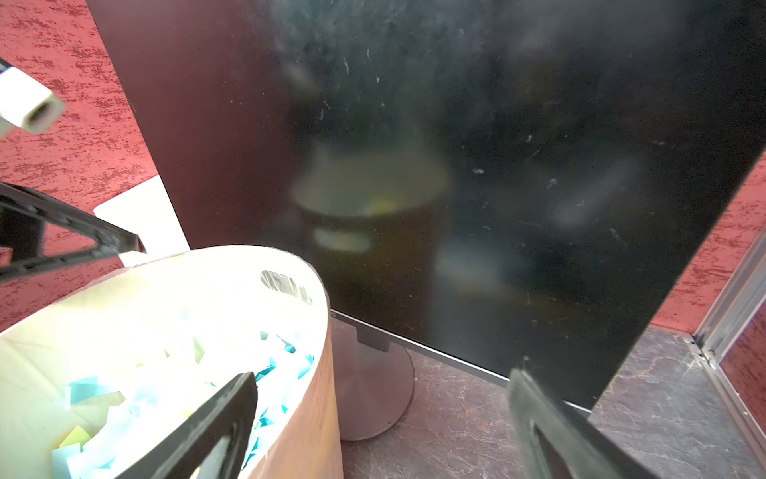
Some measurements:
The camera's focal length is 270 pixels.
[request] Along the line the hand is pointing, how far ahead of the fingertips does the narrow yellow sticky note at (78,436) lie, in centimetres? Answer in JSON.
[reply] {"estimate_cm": 7.8}
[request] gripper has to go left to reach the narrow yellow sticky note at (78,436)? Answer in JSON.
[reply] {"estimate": true}
